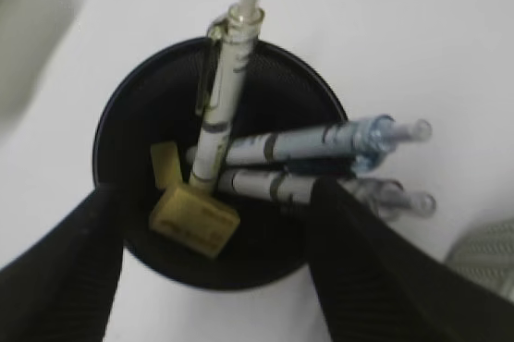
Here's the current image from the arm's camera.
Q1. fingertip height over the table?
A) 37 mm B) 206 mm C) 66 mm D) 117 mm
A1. D) 117 mm

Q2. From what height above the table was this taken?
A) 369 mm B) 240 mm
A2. B) 240 mm

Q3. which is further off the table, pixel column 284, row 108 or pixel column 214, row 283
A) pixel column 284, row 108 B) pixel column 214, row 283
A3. B) pixel column 214, row 283

